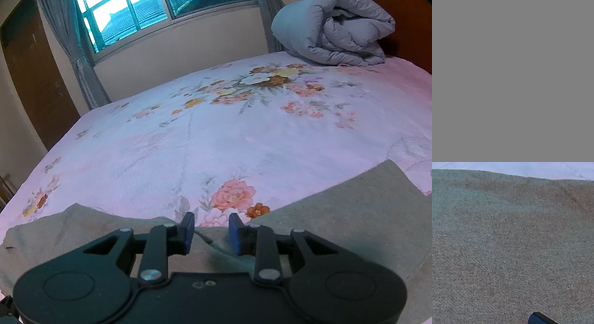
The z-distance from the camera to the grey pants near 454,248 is 0.176 meters.
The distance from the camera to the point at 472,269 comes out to 0.163 meters.
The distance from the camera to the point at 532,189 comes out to 0.252 meters.
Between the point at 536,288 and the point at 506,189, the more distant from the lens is the point at 506,189.
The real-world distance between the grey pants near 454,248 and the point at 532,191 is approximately 0.117 meters.
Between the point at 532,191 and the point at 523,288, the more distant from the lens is the point at 532,191.
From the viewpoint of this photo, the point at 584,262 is 0.186 meters away.
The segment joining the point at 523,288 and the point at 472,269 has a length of 0.038 meters.
